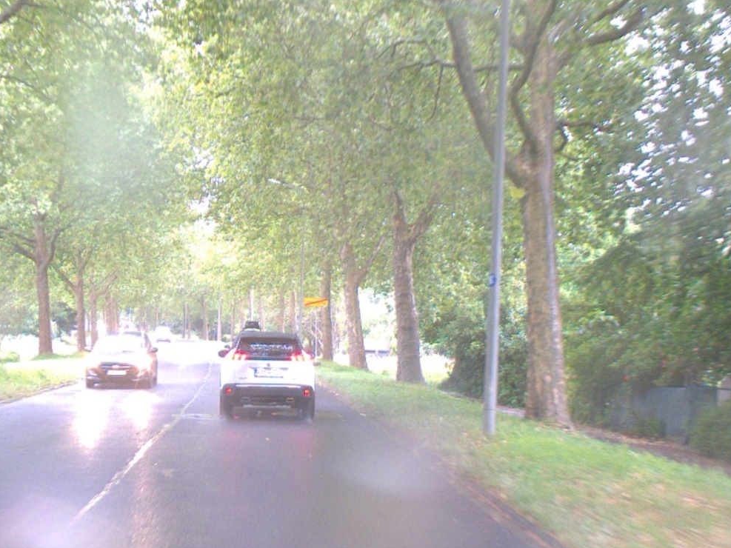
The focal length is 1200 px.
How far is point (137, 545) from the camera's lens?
28.2ft

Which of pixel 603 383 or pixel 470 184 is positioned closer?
pixel 470 184

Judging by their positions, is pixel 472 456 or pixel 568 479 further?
pixel 472 456

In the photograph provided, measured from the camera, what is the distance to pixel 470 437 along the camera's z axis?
16495 mm

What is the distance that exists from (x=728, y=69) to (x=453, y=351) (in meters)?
38.9

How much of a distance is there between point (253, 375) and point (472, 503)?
34.4ft

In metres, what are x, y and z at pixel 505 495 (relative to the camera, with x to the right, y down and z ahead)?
(1.32, 1.99, 11.25)

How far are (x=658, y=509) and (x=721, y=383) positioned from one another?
1988 cm

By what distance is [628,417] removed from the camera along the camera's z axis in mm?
34879

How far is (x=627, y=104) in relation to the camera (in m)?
21.6

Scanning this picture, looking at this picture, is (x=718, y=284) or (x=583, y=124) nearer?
(x=583, y=124)

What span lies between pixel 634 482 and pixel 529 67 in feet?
29.9

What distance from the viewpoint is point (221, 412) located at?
68.9 feet

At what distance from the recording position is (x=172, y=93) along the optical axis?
35.5 meters

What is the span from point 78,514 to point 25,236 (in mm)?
48655

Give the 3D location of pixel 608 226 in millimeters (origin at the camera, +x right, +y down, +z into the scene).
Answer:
(5076, -947, 25426)

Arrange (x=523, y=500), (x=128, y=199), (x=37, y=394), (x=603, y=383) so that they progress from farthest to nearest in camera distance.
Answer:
(x=128, y=199) > (x=603, y=383) > (x=37, y=394) > (x=523, y=500)

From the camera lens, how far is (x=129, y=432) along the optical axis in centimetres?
1774

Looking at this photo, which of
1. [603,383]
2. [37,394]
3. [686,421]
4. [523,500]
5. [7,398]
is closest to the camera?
[523,500]

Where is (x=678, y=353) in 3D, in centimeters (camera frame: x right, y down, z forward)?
(765, 187, 2965)

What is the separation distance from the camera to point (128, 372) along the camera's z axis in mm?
32465

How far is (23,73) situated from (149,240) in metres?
44.1

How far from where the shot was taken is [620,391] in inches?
1375
